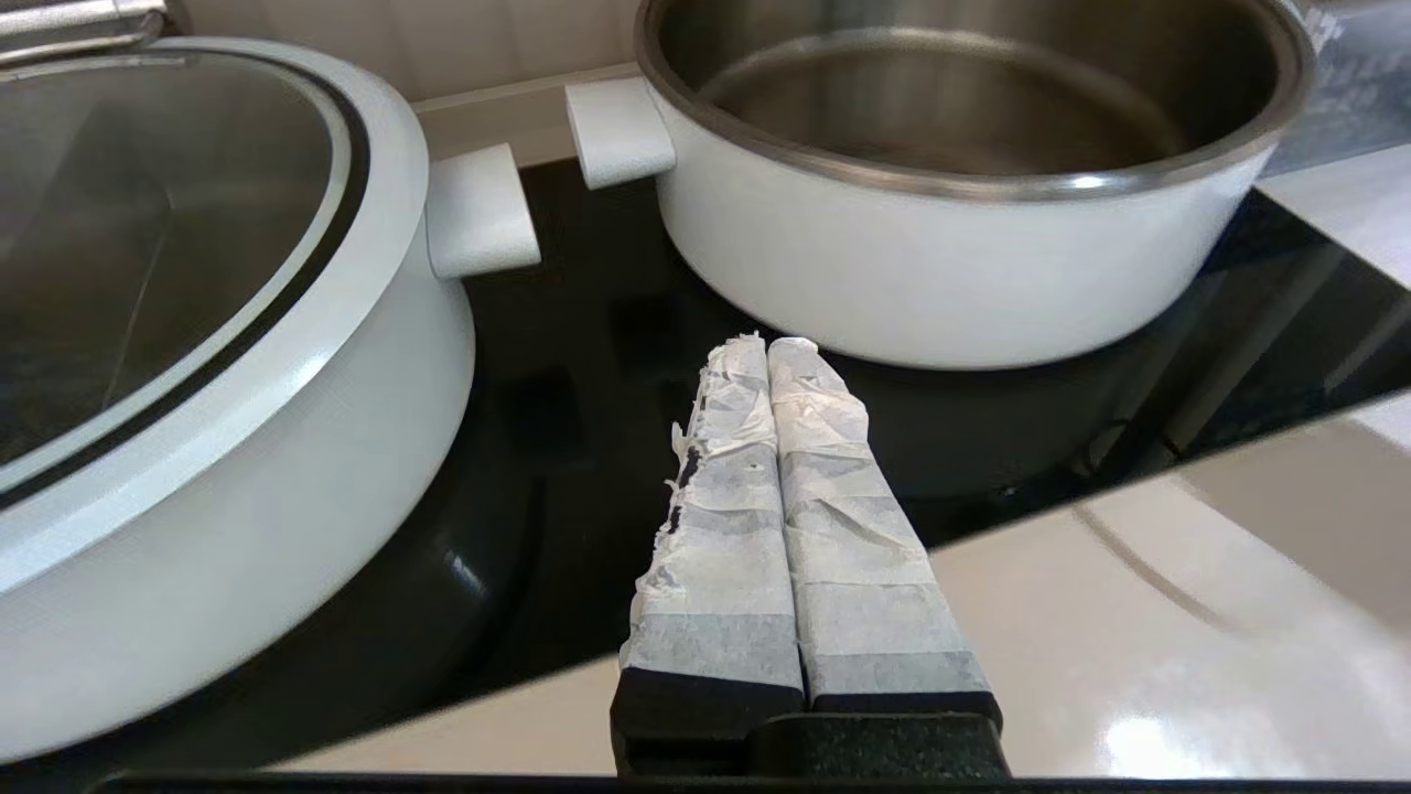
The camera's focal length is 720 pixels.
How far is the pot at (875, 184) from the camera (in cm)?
32.3
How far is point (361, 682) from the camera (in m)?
0.271
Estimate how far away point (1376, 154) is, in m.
0.474
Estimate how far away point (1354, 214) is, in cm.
43.7
